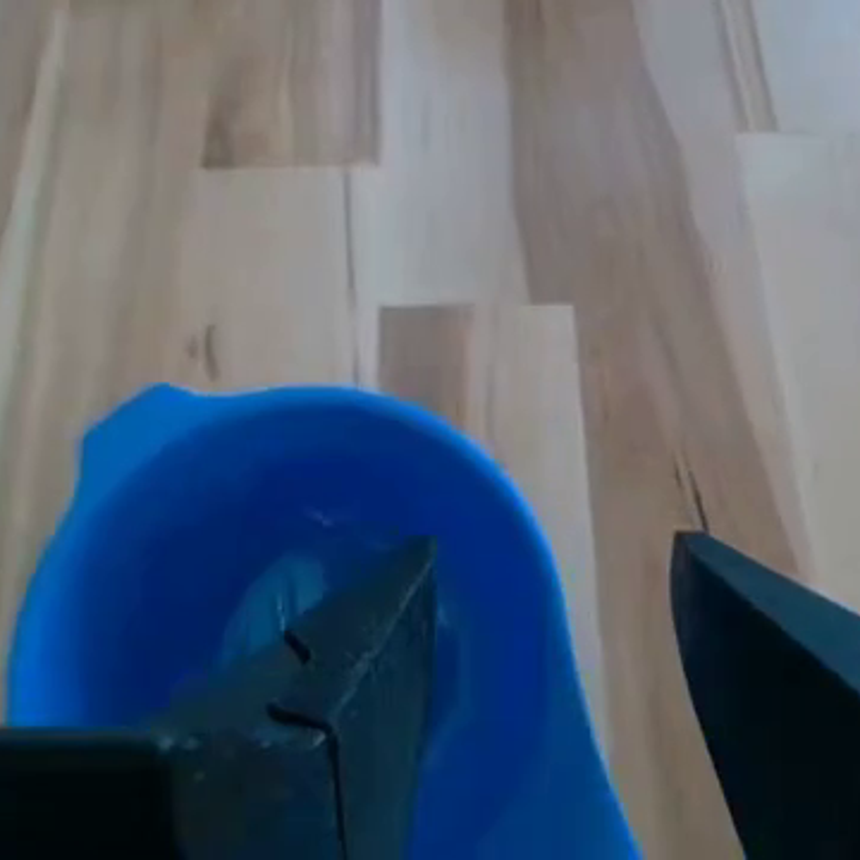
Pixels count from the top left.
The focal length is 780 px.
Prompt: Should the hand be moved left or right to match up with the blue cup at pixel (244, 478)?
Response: left

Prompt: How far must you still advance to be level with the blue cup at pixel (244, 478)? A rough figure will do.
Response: About 0.02 m along the axis.

